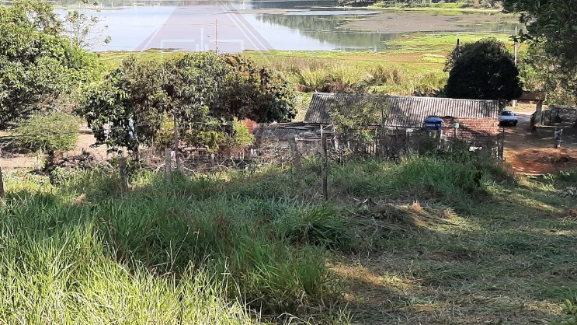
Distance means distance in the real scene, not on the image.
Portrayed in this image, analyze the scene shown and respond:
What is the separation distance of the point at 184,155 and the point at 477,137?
876 centimetres

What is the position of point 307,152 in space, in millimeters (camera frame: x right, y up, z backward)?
(416, 251, -15070)

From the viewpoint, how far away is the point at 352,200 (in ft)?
26.8

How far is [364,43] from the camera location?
74610 mm

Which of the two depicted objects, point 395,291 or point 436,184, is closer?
point 395,291

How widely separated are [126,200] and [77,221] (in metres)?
1.70

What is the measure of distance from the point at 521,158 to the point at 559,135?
4.34 metres

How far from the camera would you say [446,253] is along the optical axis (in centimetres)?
610

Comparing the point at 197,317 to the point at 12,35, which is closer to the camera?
the point at 197,317

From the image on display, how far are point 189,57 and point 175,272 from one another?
61.3ft

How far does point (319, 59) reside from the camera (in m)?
55.9

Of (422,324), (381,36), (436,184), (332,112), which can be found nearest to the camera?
(422,324)

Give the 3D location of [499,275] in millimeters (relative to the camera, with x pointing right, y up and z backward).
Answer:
(1709, -919, -5478)

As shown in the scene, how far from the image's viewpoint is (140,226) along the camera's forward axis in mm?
4876

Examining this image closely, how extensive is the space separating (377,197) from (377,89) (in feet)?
96.2

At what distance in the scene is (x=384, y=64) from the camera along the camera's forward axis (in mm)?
50106

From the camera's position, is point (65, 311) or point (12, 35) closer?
point (65, 311)

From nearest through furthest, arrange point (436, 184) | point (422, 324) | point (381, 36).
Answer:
point (422, 324)
point (436, 184)
point (381, 36)

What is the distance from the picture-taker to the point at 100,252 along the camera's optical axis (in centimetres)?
402

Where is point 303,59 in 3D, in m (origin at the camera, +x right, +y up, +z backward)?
(1.18, 8.62, -53.64)

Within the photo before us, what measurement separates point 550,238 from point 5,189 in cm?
817

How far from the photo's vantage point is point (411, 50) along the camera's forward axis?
64115mm

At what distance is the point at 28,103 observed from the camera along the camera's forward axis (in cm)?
1858
